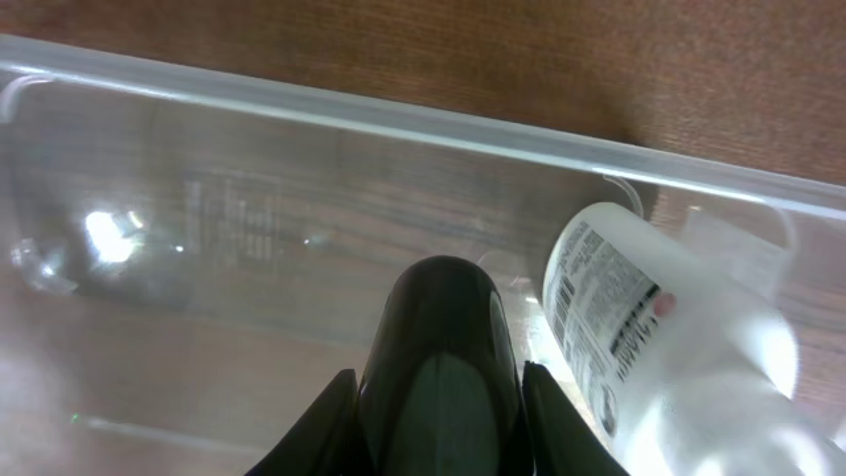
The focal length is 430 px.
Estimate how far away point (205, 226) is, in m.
0.201
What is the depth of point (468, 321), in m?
0.086
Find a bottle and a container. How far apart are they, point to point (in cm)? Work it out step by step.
Bottle: pixel (680, 348), depth ≈ 10.0 cm
Container: pixel (228, 202), depth ≈ 19.6 cm
Difference across the image ≈ 15.5 cm
Depth difference = 19.6 - 10.0 = 9.6 cm
Straight-line distance = √(difference across the image² + depth difference²) = √(15.5² + 9.6²) = 18.2 cm
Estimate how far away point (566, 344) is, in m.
0.159
